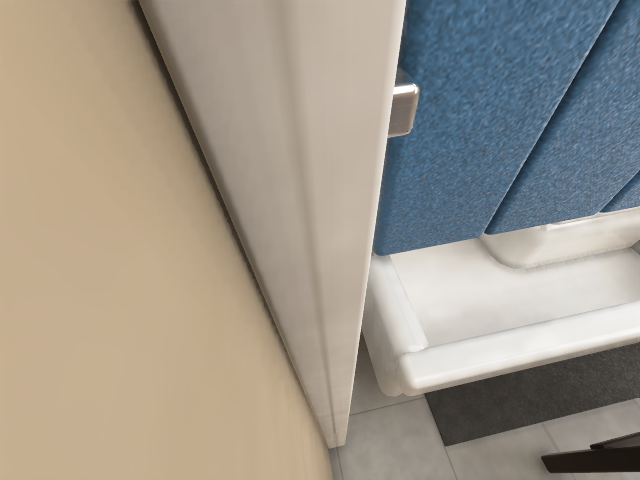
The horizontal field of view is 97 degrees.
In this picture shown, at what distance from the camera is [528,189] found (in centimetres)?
69.6

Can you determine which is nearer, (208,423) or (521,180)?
(208,423)

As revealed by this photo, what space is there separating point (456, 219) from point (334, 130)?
0.734 m

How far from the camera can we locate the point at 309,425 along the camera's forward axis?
1.074ft

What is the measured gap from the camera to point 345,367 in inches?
10.74

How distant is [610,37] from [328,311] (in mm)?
648

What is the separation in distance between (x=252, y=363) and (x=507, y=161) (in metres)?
0.696

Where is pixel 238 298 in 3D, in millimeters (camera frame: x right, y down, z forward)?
(-29, 21, 102)

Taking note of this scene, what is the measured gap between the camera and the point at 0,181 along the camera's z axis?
2.5 cm

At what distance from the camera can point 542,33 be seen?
1.395 feet

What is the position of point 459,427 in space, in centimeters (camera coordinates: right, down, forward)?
(47.4, 63.8, 96.8)

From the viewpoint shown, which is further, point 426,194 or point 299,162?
point 426,194

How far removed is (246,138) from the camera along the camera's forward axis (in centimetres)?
8.1

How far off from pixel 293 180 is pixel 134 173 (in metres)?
0.054

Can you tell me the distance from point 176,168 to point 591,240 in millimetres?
1436

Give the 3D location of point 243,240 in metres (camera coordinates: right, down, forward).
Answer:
(-0.031, 0.000, 0.114)

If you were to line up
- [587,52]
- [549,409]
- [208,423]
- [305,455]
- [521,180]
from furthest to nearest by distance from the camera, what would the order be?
[549,409] > [521,180] > [587,52] > [305,455] > [208,423]

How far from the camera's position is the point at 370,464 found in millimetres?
925

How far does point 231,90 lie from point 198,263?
0.044 meters

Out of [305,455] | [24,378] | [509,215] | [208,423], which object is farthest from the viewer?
[509,215]

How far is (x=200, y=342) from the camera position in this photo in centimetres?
6.1

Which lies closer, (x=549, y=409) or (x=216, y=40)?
(x=216, y=40)

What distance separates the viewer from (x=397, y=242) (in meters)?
0.758
